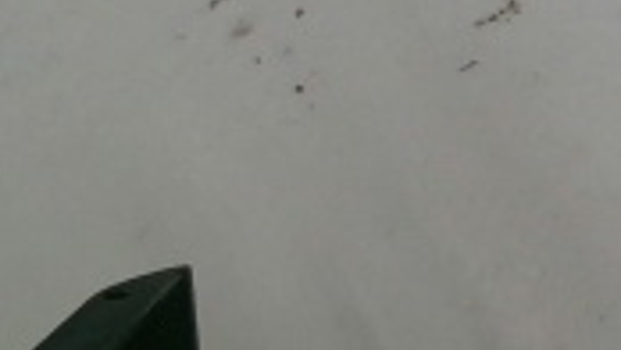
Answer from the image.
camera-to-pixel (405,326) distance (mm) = 166
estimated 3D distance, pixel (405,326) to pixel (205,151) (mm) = 63
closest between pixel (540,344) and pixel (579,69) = pixel (540,344)
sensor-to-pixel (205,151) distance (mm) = 189
